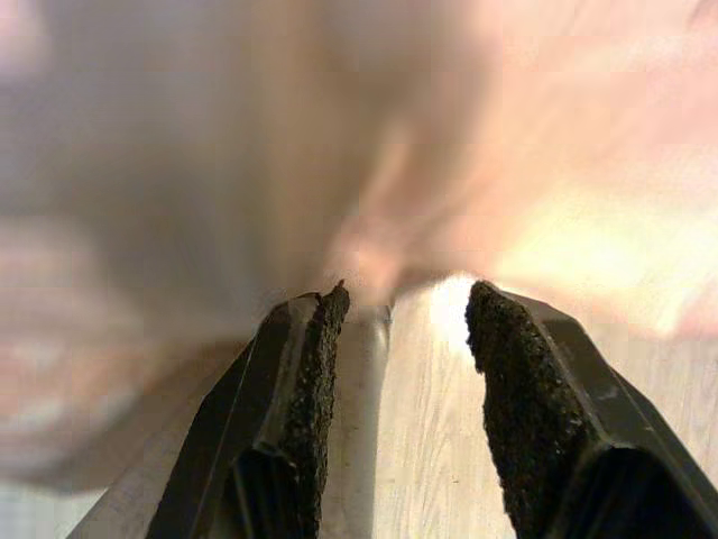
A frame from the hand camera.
**Question:** Give me the depth of the surface at (548, 431). Answer in inches. Leave out the unit.
**Answer:** 2.7

**Question:** Range to the surface at (224, 430)? Answer in inches. Leave out the unit.
**Answer:** 2.5

**Question:** Compute the depth of the surface at (258, 511) in camera coordinates. Answer in inches. Leave out the unit.
**Answer:** 2.5

**Question:** Compute the depth of the surface at (514, 439) in camera coordinates. Answer in inches. Leave out the unit.
**Answer:** 3.1

**Question:** Is the surface at (198, 431) at less than 4 inches from the camera?
**Answer:** Yep

**Question:** How much distance separates the camera from the surface at (285, 451)? Answer in inches. Leave out the unit.
**Answer:** 2.4

**Question:** The surface at (258, 485) is how far from the camera? Answer in inches. Leave out the unit.
**Answer:** 2.4

**Question:** how far away is the surface at (258, 485) from the surface at (285, 451)
Answer in inches. Leave out the unit.
**Answer:** 0.2

